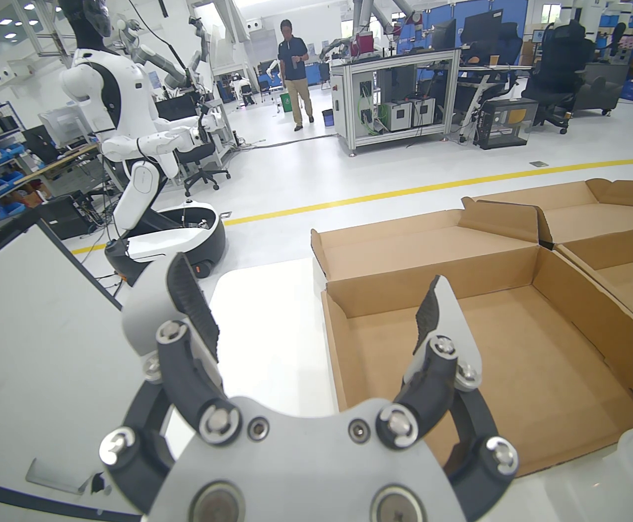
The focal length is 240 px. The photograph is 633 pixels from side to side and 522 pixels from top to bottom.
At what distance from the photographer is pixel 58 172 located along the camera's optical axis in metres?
2.518

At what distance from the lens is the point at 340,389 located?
21.8cm

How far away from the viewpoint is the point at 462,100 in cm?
258.3

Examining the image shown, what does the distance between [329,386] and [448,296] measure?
0.246m

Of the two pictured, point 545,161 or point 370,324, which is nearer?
point 370,324

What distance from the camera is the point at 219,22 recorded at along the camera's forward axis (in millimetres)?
4577

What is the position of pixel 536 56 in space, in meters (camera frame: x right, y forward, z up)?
(3.445, 3.400, 3.203)

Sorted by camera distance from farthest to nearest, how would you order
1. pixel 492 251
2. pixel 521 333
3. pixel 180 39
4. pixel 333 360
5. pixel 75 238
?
pixel 180 39
pixel 75 238
pixel 492 251
pixel 521 333
pixel 333 360

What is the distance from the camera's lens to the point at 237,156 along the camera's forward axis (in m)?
3.585

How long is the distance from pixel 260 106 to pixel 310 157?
400.2 centimetres

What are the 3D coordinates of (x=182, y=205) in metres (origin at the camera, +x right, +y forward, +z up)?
(-0.954, 1.644, 0.395)

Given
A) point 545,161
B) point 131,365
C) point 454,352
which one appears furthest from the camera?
point 545,161

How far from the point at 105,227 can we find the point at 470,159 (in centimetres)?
386.0

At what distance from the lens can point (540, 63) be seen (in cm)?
245.8

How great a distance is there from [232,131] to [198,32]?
4.278ft

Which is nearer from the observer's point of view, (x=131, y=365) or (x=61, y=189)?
(x=131, y=365)

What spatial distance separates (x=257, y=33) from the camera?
500.1cm

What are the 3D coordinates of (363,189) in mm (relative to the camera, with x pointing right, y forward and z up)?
(420, 2140, 635)

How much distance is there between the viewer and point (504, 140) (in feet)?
7.867

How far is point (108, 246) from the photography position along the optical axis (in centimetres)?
134.7

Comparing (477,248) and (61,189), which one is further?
(61,189)

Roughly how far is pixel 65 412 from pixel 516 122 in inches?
140.86

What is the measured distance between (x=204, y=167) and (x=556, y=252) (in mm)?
3404
